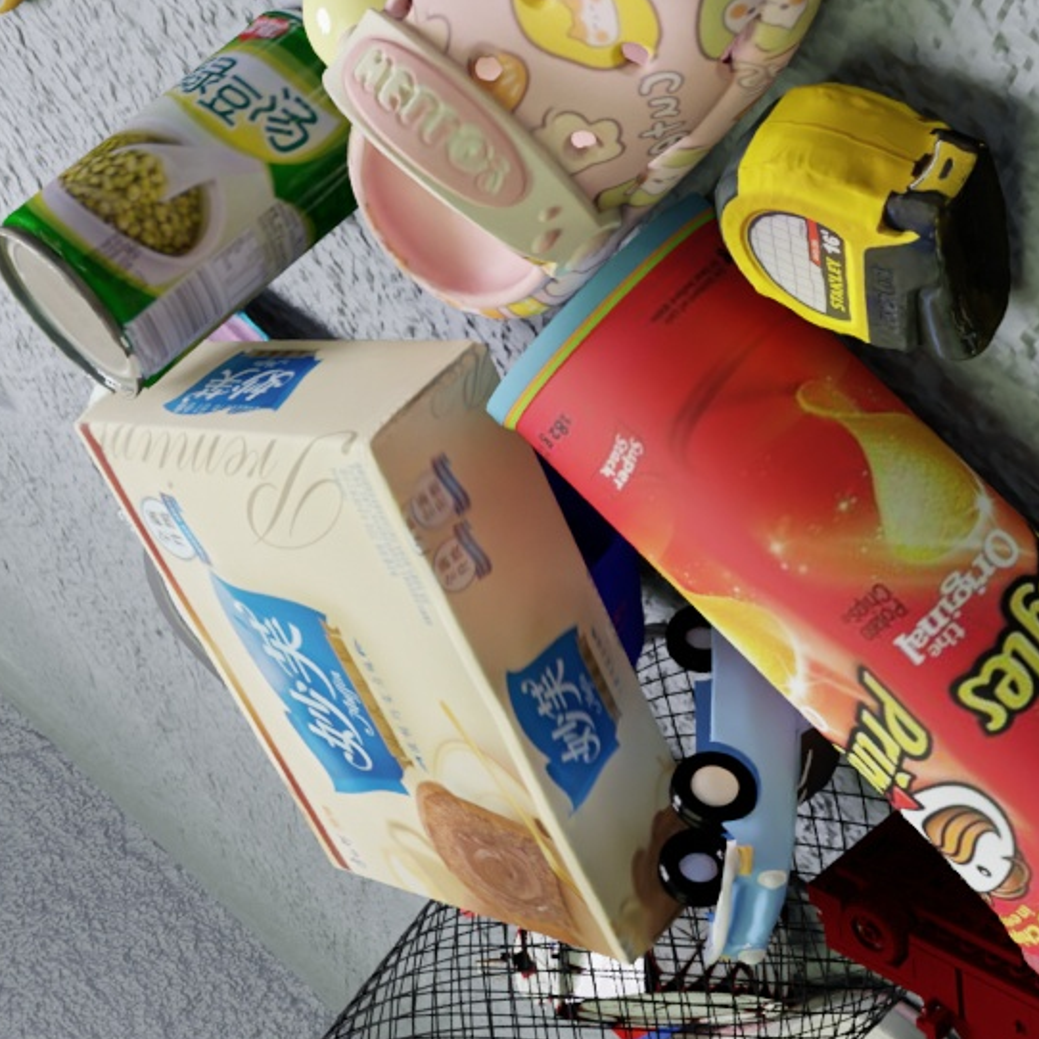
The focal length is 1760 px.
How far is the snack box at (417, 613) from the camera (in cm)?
57.6
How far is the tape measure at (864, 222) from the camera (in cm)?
39.8
